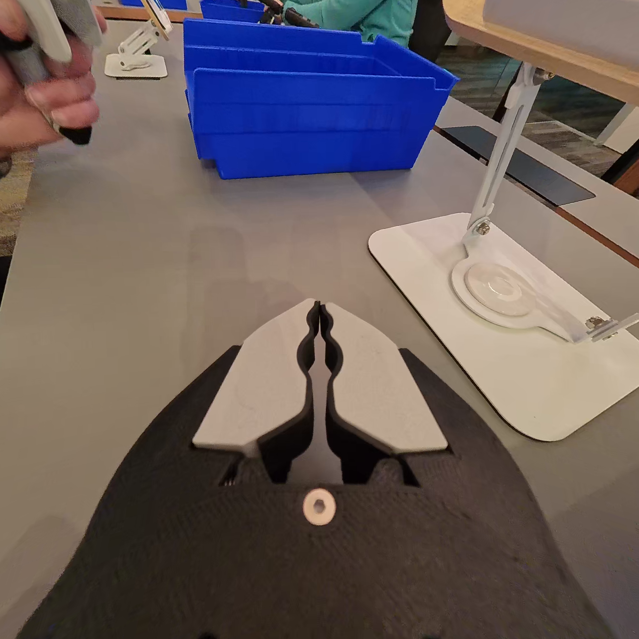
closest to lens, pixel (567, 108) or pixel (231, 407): Pixel (231, 407)
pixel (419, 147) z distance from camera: 35.7 centimetres
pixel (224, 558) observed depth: 4.4 centimetres
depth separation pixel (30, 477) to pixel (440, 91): 16.2 centimetres
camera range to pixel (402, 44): 93.7 centimetres
